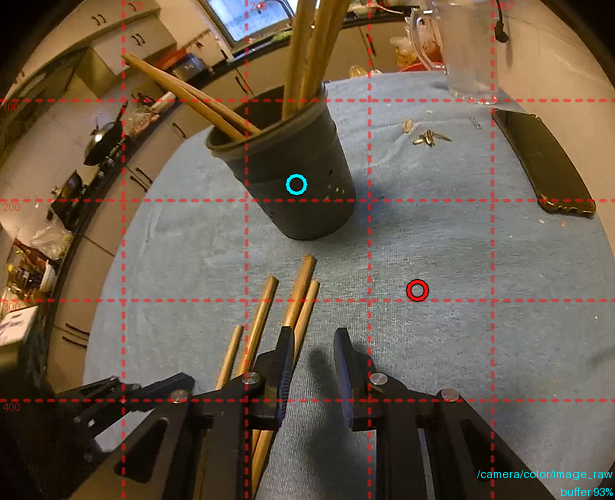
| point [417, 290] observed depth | 13.7 centimeters. |
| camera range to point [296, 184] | 13.4 centimeters. |
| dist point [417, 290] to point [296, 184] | 9.9 centimeters. |
